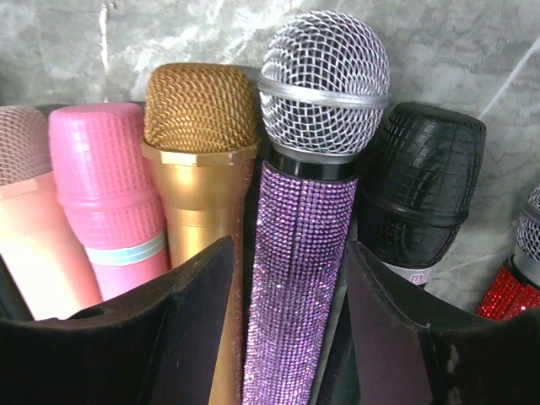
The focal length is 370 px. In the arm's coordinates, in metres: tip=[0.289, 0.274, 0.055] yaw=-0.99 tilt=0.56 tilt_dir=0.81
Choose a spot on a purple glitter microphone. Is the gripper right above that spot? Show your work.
Purple glitter microphone: at (300, 253)
Where the gripper would land: (288, 244)
Error right in the image ≈ 0.006 m
Error up in the image ≈ -0.004 m
Image right, in the arm's axes = (cos(yaw), sin(yaw)) = (cos(-0.99), sin(-0.99)) = (0.549, -0.836)
Image up, in the arm's axes = (-sin(yaw), cos(yaw)) = (0.836, 0.549)
Move = error right × image right + error up × image up = 0.006 × (0.549, -0.836) + (-0.004) × (0.836, 0.549) = (0.000, -0.007) m
Target = tip + move = (0.289, 0.274) + (0.000, -0.007) = (0.289, 0.267) m
Distance to move = √(0.000² + (-0.007)²) = 0.007 m
Lined up (within 0.02 m)? 0.007 < 0.02, so yes
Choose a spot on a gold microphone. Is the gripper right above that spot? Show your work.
Gold microphone: at (199, 160)
Where the gripper would land: (288, 244)
Error right in the image ≈ -0.032 m
Error up in the image ≈ 0.035 m
Image right, in the arm's axes = (cos(yaw), sin(yaw)) = (cos(-0.99), sin(-0.99)) = (0.549, -0.836)
Image up, in the arm's axes = (-sin(yaw), cos(yaw)) = (0.836, 0.549)
Move = error right × image right + error up × image up = -0.032 × (0.549, -0.836) + 0.035 × (0.836, 0.549) = (0.012, 0.046) m
Target = tip + move = (0.289, 0.274) + (0.012, 0.046) = (0.301, 0.320) m
Distance to move = √(0.012² + 0.046²) = 0.048 m
Lined up (within 0.02 m)? 0.048 ≥ 0.02, so no
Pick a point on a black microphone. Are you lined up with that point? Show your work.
Black microphone: at (418, 186)
Where the gripper would land: (288, 244)
Error right in the image ≈ 0.050 m
Error up in the image ≈ 0.026 m
Image right, in the arm's axes = (cos(yaw), sin(yaw)) = (cos(-0.99), sin(-0.99)) = (0.549, -0.836)
Image up, in the arm's axes = (-sin(yaw), cos(yaw)) = (0.836, 0.549)
Move = error right × image right + error up × image up = 0.050 × (0.549, -0.836) + 0.026 × (0.836, 0.549) = (0.049, -0.028) m
Target = tip + move = (0.289, 0.274) + (0.049, -0.028) = (0.338, 0.246) m
Distance to move = √(0.049² + (-0.028)²) = 0.056 m
Lined up (within 0.02 m)? 0.056 ≥ 0.02, so no
